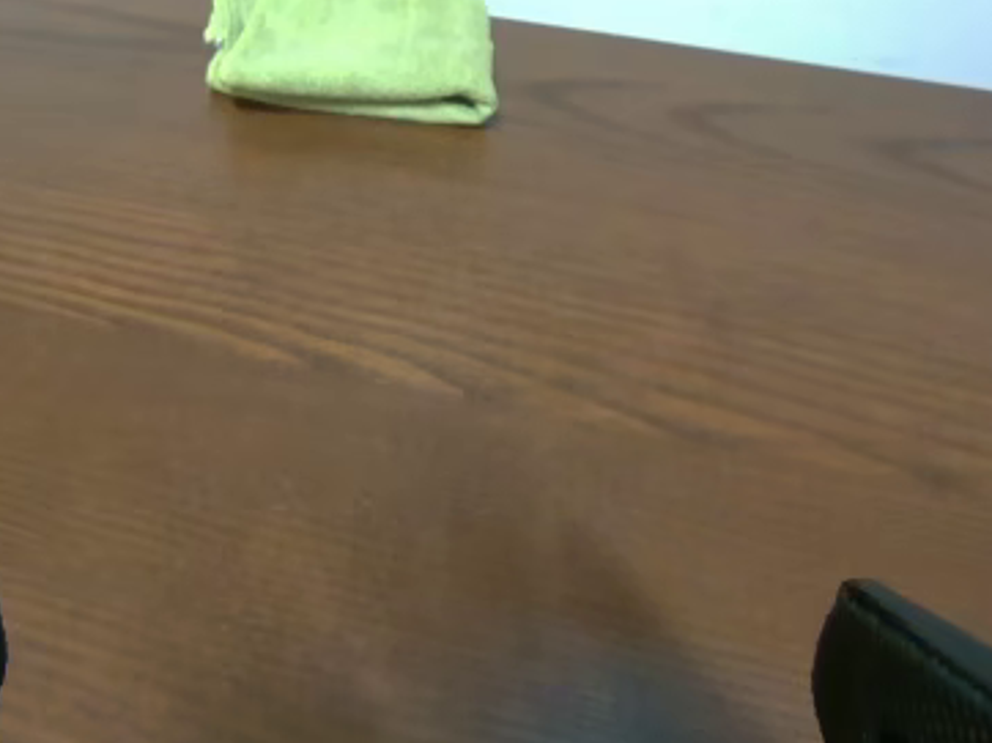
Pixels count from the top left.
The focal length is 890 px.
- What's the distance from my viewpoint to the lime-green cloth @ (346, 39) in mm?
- 473 mm
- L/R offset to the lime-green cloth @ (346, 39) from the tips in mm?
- left by 30 mm
